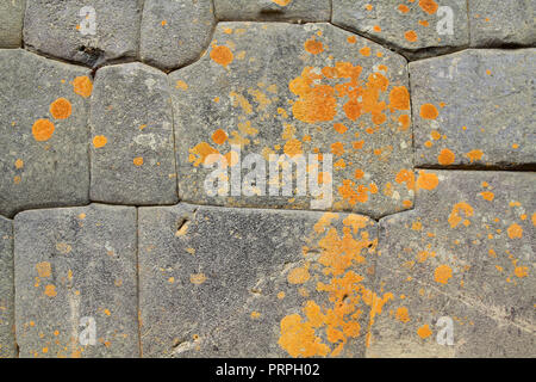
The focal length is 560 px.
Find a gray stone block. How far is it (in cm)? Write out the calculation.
Pixel: (255, 283)
Endpoints: (141, 281), (369, 283)
Size in pixels = sqrt((369 - 141)**2 + (283 - 281)**2) = 228 px
Actual size ~ 67.8 cm
Distance from the camera = focal length * actual size / size in pixels = 560 * 67.8 / 228 = 166.5 cm
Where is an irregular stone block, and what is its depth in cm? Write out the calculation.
Pixel: (295, 116)
Endpoints: (172, 97), (410, 133)
Size in pixels = sqrt((410 - 172)**2 + (133 - 97)**2) = 241 px
Actual size ~ 71.3 cm
Distance from the camera = focal length * actual size / size in pixels = 560 * 71.3 / 241 = 165.7 cm
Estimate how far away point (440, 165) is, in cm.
166.0
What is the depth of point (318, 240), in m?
1.67
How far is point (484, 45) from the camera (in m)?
1.69
